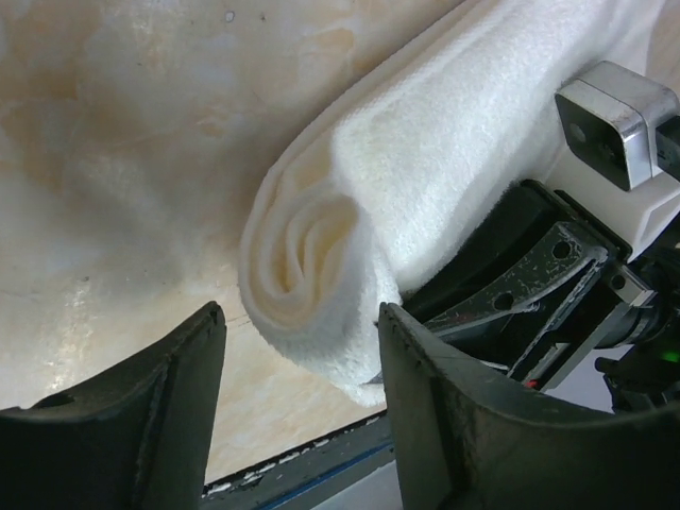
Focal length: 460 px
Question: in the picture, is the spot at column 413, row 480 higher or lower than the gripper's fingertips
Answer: lower

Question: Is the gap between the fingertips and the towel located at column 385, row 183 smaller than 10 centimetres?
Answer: yep

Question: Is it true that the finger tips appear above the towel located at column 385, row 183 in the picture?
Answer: nope

